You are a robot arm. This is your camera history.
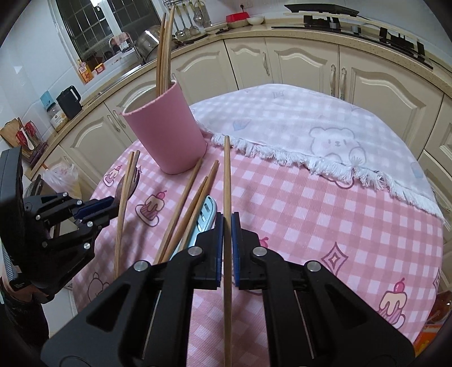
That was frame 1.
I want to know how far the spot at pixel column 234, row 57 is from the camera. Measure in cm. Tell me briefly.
About 96.2 cm.
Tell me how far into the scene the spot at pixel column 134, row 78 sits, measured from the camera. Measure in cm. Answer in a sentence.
The depth is 80.0 cm.
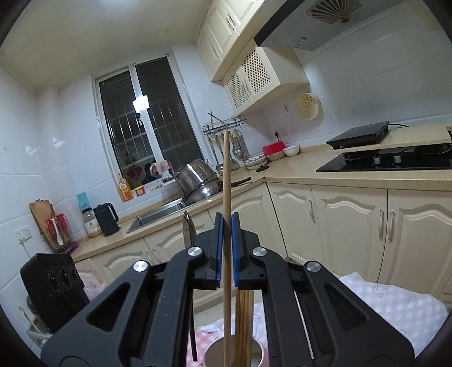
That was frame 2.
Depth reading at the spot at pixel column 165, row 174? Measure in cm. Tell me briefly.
About 133.3 cm from the camera.
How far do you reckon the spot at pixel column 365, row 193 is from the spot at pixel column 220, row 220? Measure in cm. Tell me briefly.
Best guess: 64.2 cm.
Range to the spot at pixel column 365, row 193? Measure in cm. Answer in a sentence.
The spot at pixel column 365, row 193 sits about 49.5 cm away.
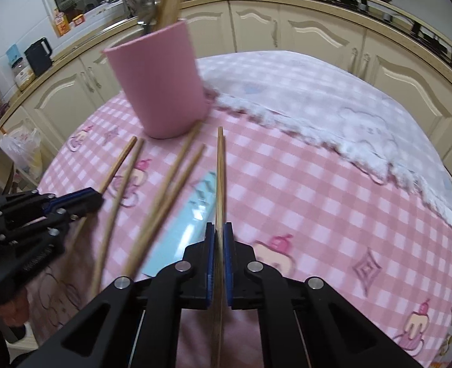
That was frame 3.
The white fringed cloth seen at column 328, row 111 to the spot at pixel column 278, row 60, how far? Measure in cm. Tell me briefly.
Roughly 14.2 cm.
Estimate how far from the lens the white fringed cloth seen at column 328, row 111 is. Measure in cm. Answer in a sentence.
The white fringed cloth seen at column 328, row 111 sits about 18.4 cm away.
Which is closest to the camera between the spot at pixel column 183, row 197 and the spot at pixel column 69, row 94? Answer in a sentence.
It's the spot at pixel column 183, row 197.
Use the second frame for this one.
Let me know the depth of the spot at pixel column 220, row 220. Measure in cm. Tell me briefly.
11.1 cm.
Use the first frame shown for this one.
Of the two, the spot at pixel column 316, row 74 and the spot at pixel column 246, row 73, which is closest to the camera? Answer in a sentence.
The spot at pixel column 316, row 74 is closest.
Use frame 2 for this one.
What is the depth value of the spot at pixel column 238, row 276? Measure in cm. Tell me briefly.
6.7 cm, roughly.
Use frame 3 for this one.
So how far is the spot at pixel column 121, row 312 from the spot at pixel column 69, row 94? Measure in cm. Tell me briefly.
Roughly 113.2 cm in a straight line.
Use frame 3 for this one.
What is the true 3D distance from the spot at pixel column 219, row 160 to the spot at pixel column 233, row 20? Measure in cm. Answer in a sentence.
It comes to 113.4 cm.
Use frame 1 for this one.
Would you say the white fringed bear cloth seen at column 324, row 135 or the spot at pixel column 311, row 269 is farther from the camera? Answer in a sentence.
The white fringed bear cloth seen at column 324, row 135 sits farther back.
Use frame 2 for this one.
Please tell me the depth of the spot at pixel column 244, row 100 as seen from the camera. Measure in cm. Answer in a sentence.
The spot at pixel column 244, row 100 sits about 145.0 cm away.
